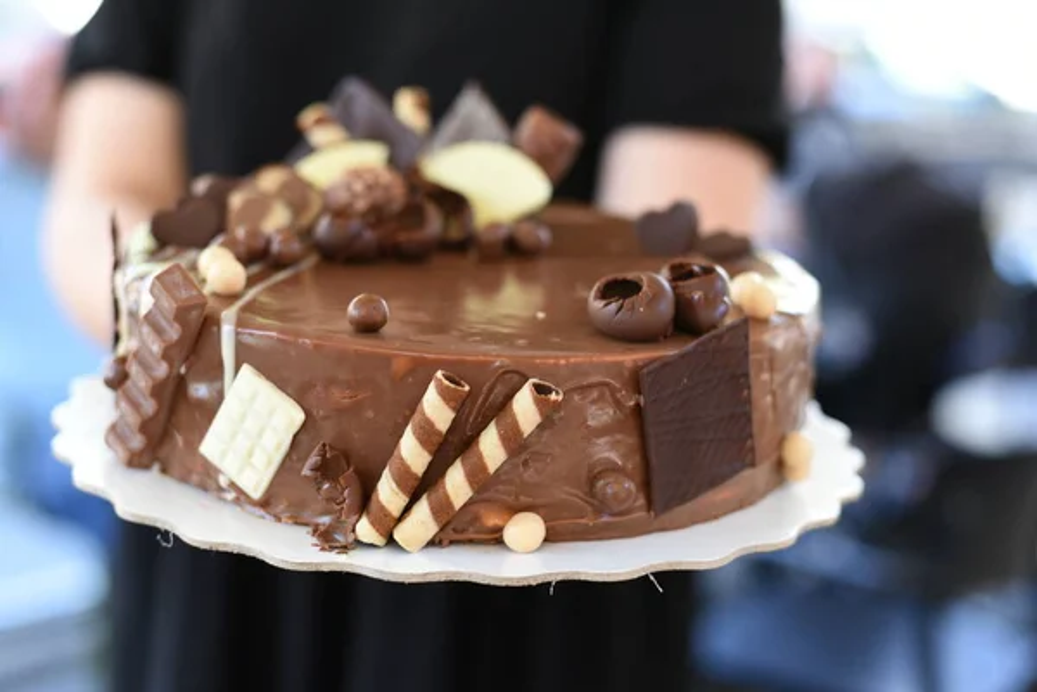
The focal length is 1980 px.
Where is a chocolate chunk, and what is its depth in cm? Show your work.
Location: (156, 365)
Edge pixels: (127, 464), (185, 270)
Size in pixels = √((185 - 127)² + (464 - 270)²) = 202 px
Actual size ≈ 7.1 cm
Depth = focal length · actual size / size in pixels = 1980 · 7.1 / 202 = 69.6 cm
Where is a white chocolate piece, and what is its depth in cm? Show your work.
Location: (253, 431)
Edge pixels: (241, 488), (263, 378)
Size in pixels = √((263 - 241)² + (488 - 378)²) = 112 px
Actual size ≈ 3.9 cm
Depth = focal length · actual size / size in pixels = 1980 · 3.9 / 112 = 68.9 cm
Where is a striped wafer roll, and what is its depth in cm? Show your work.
Location: (477, 464)
Edge pixels: (401, 545), (552, 384)
Size in pixels = √((552 - 401)² + (545 - 384)²) = 221 px
Actual size ≈ 7.3 cm
Depth = focal length · actual size / size in pixels = 1980 · 7.3 / 221 = 65.4 cm
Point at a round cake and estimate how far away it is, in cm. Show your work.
Location: (455, 358)
Edge pixels: (123, 327), (807, 384)
Size in pixels = √((807 - 123)² + (384 - 327)²) = 686 px
Actual size ≈ 23.9 cm
Depth = focal length · actual size / size in pixels = 1980 · 23.9 / 686 = 69.0 cm
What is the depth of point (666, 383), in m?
0.68
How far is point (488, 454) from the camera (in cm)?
65.2
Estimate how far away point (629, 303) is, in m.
0.68
